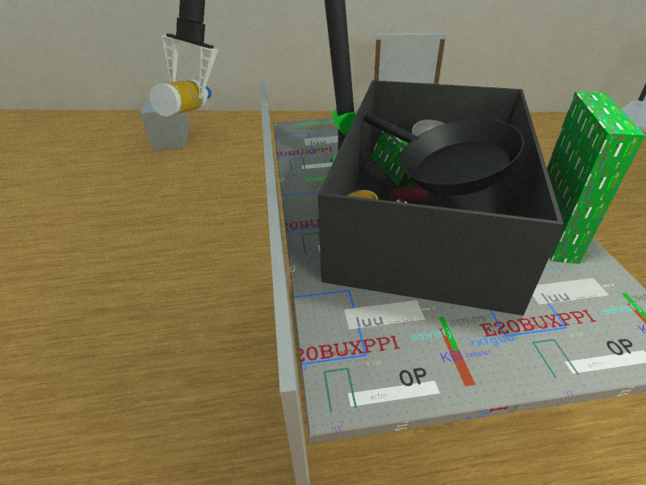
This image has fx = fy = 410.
> How much farther into the scene does the pan near (457,153) lie than the box near (589,168)? [centimetres] Round it. Format: JSON
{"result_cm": 14}
> Tell me: point (462,207) or the bottle near (178,97), which is nearer the camera? Format: JSON
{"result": "bottle near (178,97)"}
> Could you work out the distance between the pan near (457,153) and the box near (589,168)? [centimetres] Round it. Format: JSON
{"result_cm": 25}
> Camera distance of point (465,113)? [centimetres] Round it. Format: JSON
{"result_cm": 116}
